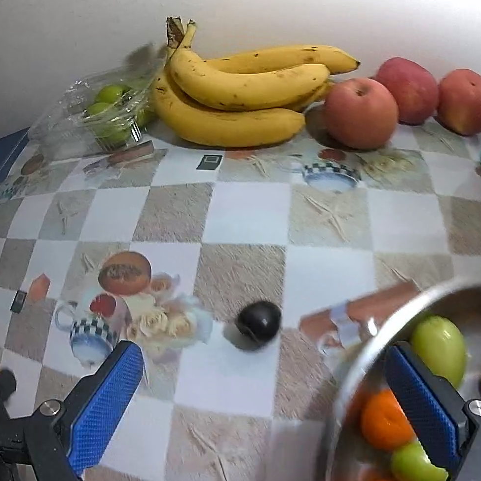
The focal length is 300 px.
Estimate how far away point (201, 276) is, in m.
0.23
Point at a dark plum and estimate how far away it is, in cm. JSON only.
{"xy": [258, 321], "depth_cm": 18.4}
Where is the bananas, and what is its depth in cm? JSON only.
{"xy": [243, 93], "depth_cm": 24.8}
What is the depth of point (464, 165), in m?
0.26
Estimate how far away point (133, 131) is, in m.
0.31
